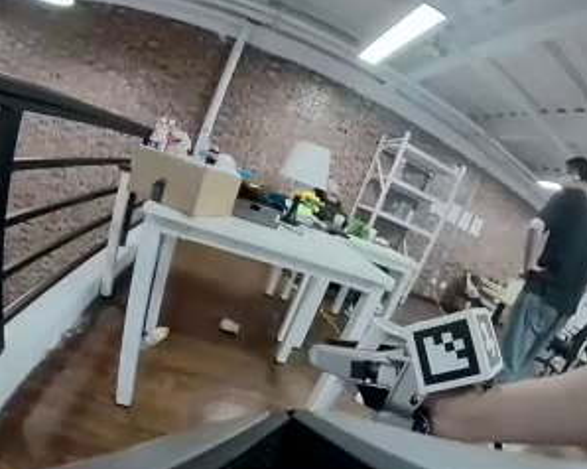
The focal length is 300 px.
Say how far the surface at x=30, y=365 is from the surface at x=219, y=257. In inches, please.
The real-world distance between the surface at x=30, y=365 and the surface at x=219, y=257 is approximately 80 in.

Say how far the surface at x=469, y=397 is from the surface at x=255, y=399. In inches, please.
The real-world distance between the surface at x=469, y=397 and the surface at x=255, y=399 is approximately 47 in.

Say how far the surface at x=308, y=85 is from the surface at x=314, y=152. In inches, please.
The real-world distance between the surface at x=308, y=85 and the surface at x=314, y=152 is approximately 110 in.

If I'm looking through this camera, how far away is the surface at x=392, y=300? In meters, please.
The surface at x=392, y=300 appears at a camera distance of 1.84 m.

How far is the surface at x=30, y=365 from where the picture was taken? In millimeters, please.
The distance between the lens and the surface at x=30, y=365 is 840 mm.

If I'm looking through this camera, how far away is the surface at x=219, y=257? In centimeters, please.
In camera coordinates, the surface at x=219, y=257 has a depth of 284 cm.

